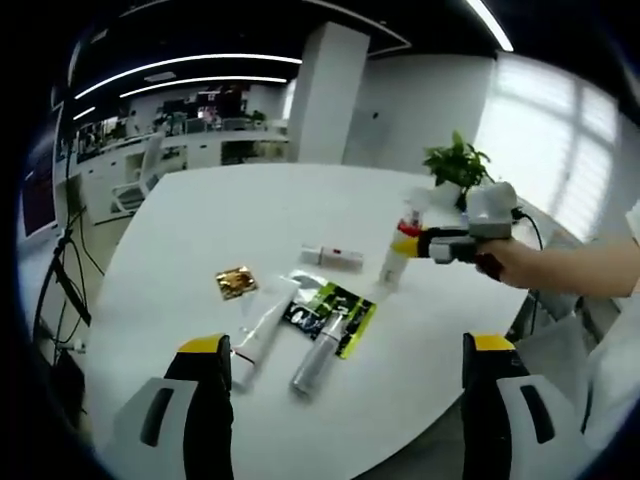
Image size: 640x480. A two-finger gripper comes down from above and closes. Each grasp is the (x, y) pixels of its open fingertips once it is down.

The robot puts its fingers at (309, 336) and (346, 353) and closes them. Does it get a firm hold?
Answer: Yes

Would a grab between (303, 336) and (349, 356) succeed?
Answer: Yes

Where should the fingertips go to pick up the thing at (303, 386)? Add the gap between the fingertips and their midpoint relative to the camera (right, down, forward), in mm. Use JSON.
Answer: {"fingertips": [[304, 346], [339, 362]], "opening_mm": 50, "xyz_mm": [-24, 139, 246]}

